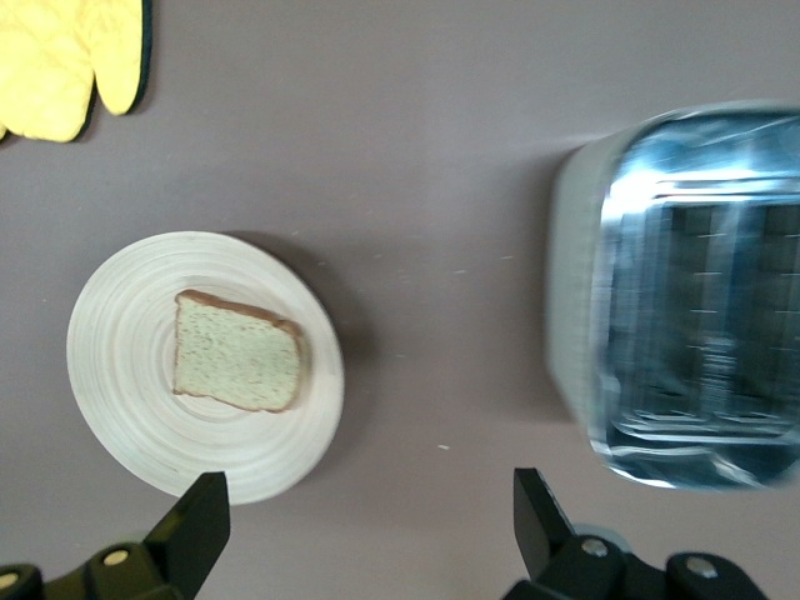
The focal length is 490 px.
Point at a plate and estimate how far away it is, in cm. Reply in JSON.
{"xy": [165, 436], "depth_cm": 55.1}
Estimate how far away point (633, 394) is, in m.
0.319
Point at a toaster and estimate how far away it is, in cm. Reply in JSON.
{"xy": [673, 261], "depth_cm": 31.1}
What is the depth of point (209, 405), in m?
0.544
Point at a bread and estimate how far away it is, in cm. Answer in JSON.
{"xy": [238, 353], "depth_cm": 50.0}
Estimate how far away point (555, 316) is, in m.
0.450
